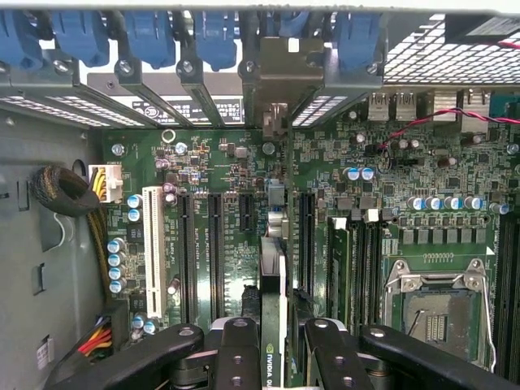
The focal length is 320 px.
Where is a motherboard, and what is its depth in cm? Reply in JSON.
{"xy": [388, 231], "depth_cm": 22.3}
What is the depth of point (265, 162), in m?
0.217
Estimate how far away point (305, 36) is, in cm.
10.3
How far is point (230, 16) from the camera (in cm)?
9.1
